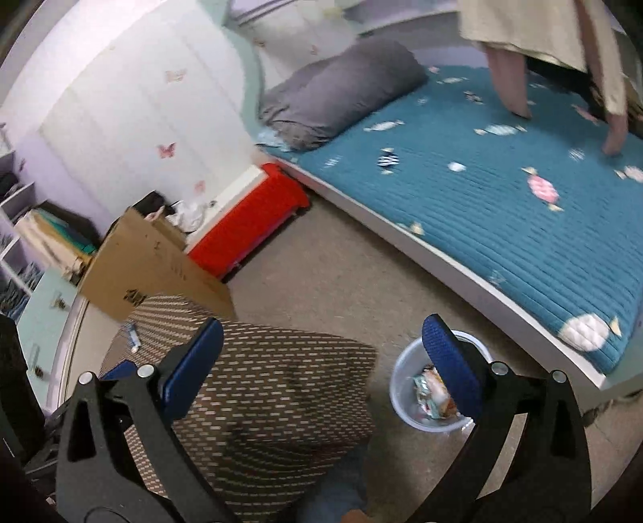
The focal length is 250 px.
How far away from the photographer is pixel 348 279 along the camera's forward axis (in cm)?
111.7

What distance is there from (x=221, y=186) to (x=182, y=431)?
165.8 cm

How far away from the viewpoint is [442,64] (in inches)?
45.01

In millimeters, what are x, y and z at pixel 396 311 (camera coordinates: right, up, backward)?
(281, -244, -902)

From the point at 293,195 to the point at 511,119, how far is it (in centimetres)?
124.8

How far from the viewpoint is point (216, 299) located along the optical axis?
1.278 metres

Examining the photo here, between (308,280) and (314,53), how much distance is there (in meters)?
1.573

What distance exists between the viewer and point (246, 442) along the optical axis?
173 mm

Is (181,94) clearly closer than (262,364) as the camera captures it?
No

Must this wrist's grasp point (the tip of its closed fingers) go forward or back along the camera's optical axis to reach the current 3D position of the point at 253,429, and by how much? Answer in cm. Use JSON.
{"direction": "forward", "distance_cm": 5.6}

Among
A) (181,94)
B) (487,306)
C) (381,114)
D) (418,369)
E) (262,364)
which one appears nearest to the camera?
(262,364)

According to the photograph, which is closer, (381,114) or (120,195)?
(381,114)

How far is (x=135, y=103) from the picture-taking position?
1.029 metres

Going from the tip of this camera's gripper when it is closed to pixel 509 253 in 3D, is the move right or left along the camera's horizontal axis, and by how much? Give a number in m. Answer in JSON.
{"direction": "right", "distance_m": 0.356}

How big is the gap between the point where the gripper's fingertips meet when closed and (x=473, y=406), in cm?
8.8

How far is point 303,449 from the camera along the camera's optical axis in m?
0.226

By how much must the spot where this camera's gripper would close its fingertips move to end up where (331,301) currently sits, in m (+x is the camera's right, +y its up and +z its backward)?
(0.035, -0.205, -0.964)

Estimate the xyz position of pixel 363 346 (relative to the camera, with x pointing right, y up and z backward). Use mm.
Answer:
(62, -153, -361)

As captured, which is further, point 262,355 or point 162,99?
point 162,99

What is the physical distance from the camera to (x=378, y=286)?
1.015 m

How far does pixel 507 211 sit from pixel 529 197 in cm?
7.6

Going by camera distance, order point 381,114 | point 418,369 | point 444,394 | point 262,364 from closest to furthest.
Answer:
point 262,364, point 444,394, point 418,369, point 381,114

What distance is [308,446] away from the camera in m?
0.231

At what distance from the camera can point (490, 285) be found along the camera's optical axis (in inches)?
15.57

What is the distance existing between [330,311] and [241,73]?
1.550 meters

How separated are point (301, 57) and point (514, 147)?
60.02 inches

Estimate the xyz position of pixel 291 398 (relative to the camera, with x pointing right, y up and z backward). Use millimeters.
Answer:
(-36, -172, -244)
